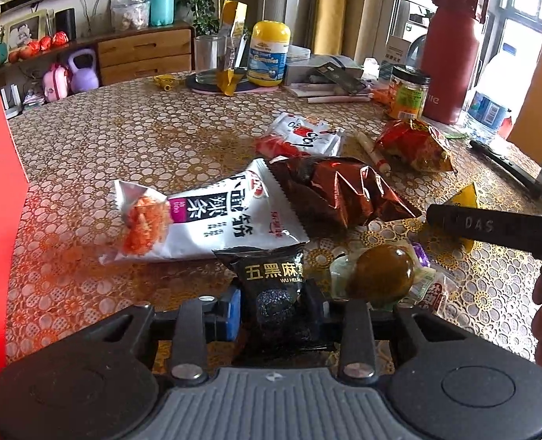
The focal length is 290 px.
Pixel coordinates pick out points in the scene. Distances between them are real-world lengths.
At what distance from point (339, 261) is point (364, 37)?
149.6 centimetres

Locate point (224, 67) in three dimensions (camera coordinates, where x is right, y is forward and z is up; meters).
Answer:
(-0.070, 0.390, 0.225)

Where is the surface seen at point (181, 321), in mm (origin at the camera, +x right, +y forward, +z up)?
(-27, 82, -31)

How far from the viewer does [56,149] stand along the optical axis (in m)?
0.28

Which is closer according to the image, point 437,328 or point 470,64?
point 437,328

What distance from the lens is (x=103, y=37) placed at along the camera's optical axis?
107.7cm

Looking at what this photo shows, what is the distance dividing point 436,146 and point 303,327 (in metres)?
0.23

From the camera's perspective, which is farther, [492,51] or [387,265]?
[492,51]

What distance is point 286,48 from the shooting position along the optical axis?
15.83 inches

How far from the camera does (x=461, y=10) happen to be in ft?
0.98

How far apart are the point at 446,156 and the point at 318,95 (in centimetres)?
25.3

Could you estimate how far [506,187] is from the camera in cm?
30.1

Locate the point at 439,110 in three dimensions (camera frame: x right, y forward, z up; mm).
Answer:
(283, 410, 183)

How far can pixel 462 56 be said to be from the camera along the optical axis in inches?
13.55

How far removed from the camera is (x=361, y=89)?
44.3 cm

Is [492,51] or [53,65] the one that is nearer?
[53,65]

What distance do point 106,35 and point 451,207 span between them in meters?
1.64

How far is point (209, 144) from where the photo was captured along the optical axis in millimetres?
297

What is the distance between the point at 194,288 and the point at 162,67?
147.2cm

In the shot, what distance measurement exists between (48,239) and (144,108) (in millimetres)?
248

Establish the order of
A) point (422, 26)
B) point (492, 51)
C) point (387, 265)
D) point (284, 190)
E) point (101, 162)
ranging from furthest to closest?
point (492, 51) > point (422, 26) > point (101, 162) > point (284, 190) > point (387, 265)

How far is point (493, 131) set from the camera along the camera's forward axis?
0.38m

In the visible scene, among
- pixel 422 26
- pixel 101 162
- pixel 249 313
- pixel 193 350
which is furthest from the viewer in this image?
pixel 422 26
